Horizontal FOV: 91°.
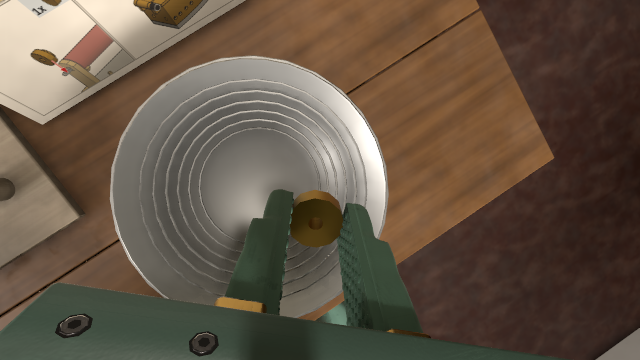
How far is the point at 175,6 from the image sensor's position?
0.935 feet

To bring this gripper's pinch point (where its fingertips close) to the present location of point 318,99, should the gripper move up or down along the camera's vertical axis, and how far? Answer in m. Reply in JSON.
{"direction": "up", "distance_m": 0.089}

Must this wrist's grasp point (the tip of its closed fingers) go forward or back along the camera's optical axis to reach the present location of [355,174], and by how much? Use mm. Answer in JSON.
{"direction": "forward", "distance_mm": 154}

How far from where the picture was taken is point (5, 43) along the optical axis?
240mm

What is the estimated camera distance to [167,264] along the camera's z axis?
0.28 metres

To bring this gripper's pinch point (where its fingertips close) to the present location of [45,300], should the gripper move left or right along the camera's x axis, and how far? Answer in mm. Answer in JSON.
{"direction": "left", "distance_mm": 45}

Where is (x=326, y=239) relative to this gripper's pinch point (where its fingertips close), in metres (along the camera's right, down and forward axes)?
(0.005, 0.011, -0.004)

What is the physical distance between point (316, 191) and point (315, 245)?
0.03 metres

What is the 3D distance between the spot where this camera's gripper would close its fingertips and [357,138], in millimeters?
152

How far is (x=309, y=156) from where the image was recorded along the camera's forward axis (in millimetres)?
334

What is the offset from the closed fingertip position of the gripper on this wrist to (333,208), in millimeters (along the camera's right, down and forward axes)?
(8, -4, -10)

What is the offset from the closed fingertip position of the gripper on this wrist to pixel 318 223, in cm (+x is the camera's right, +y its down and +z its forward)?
(0.1, 0.4, -0.1)

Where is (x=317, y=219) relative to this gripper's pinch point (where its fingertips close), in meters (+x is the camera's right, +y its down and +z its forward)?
(0.001, 0.003, 0.003)

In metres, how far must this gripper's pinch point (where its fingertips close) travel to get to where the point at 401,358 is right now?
0.10

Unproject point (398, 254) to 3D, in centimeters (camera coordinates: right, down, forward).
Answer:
(9.2, 8.8, 37.2)

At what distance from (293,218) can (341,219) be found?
0.02 m

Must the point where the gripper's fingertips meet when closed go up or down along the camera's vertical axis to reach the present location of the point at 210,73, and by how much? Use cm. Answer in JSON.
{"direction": "up", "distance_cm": 10.4}

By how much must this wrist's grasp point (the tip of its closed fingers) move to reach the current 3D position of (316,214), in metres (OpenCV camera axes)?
(0.000, -0.001, -0.009)

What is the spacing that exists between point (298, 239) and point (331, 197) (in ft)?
0.08

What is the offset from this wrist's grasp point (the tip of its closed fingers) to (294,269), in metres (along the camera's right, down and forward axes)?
(-0.024, 0.074, 0.170)
